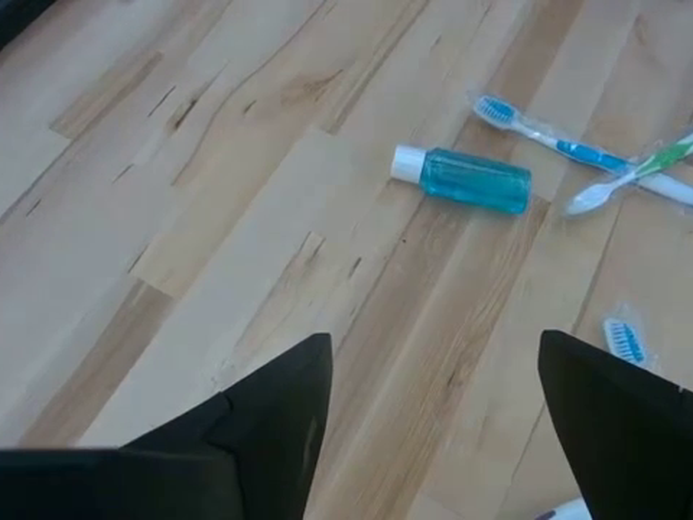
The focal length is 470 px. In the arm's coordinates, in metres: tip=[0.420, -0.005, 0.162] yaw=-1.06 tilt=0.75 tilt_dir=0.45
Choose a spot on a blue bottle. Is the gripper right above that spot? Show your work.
Blue bottle: pixel (464, 179)
Going straight down, the gripper lands at: (401, 415)
Gap right in the image ≈ 0.040 m
Gap up in the image ≈ 0.143 m
Image right, in the arm's axes = (cos(yaw), sin(yaw)) = (cos(-1.06), sin(-1.06)) = (0.489, -0.872)
Image up, in the arm's axes = (-sin(yaw), cos(yaw)) = (0.872, 0.489)
Move = gap right · image right + gap up · image up = 0.040 · (0.489, -0.872) + 0.143 · (0.872, 0.489) = (0.144, 0.035) m
Goal = tip + move = (0.420, -0.005) + (0.144, 0.035) = (0.564, 0.030) m
Distance to move = √(0.144² + 0.035²) = 0.148 m
Lined up (within 0.02 m)? 0.148 ≥ 0.02, so no
